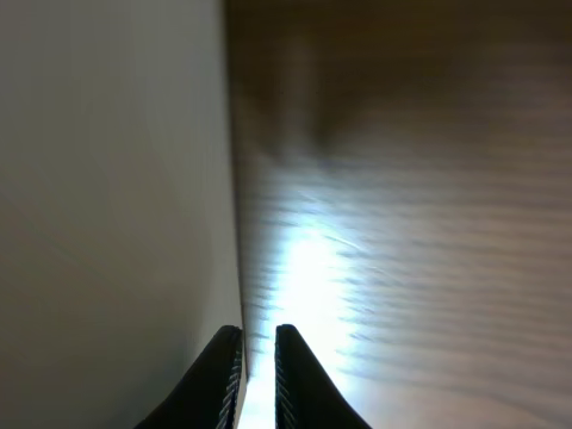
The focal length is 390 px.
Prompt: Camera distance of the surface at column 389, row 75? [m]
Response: 0.113

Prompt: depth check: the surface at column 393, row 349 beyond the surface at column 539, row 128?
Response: yes

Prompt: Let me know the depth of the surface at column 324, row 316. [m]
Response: 0.151

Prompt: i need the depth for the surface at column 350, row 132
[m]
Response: 0.121

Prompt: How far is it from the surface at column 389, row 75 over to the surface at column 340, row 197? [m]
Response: 0.040

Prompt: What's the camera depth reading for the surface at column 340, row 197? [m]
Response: 0.130

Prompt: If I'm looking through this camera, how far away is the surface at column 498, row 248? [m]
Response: 0.130

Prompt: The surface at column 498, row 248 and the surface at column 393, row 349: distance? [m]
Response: 0.055

